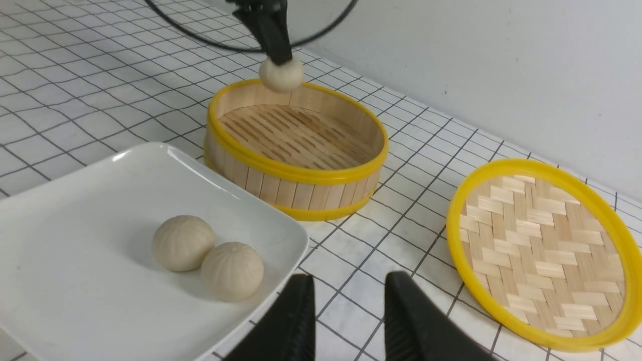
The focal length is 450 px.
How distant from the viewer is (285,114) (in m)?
0.631

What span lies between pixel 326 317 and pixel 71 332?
19.9cm

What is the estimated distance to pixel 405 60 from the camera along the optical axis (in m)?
0.831

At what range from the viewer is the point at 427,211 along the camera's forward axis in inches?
22.36

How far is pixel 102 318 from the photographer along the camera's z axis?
356 millimetres

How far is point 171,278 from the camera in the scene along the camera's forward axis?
0.399 m

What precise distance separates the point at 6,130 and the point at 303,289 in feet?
1.842

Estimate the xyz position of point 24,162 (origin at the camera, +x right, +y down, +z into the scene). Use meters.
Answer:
(-0.325, -0.028, 0.485)

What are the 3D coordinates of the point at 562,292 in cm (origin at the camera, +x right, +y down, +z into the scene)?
(23.6, 10.6, 46.6)

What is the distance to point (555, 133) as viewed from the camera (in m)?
0.747

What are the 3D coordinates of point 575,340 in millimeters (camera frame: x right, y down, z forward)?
(222, 138, 416)

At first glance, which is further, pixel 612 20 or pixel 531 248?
pixel 612 20

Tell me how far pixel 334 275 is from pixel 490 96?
0.490 m

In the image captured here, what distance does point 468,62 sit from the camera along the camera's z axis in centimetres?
77.2

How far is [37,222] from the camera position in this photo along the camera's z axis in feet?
1.367

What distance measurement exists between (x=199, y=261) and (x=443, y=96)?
57.5 cm

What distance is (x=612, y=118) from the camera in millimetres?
693

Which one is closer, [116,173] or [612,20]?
[116,173]

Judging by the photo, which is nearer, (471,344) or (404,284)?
(471,344)

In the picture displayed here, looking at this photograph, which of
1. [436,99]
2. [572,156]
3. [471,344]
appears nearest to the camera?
[471,344]

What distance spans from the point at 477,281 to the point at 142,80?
1.797ft

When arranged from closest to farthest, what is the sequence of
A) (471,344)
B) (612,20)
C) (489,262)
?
(471,344) < (489,262) < (612,20)

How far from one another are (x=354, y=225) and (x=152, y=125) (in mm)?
296
